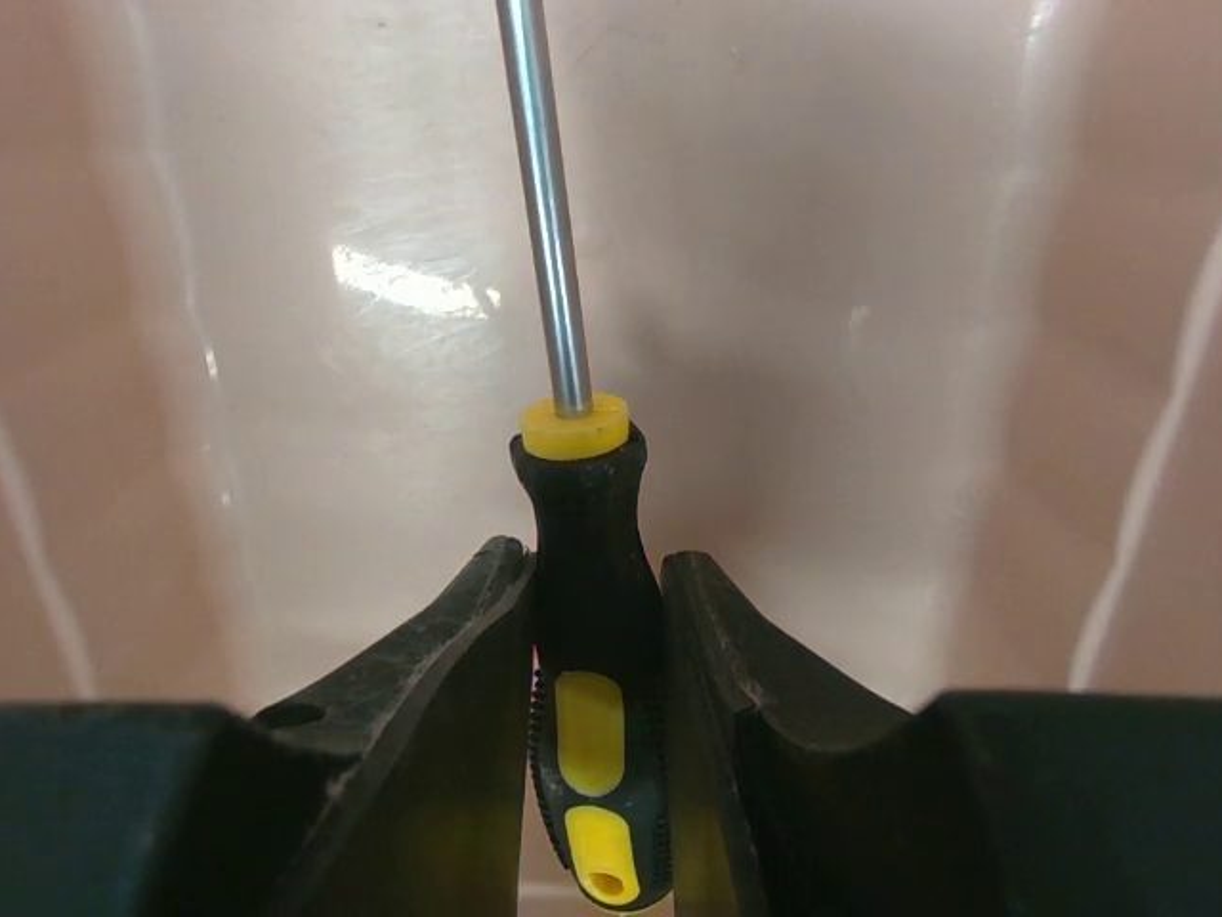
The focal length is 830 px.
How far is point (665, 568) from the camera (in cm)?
12.6
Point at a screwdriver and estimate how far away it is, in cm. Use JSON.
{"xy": [596, 763], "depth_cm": 12.7}
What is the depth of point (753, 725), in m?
0.07
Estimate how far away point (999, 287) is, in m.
0.15
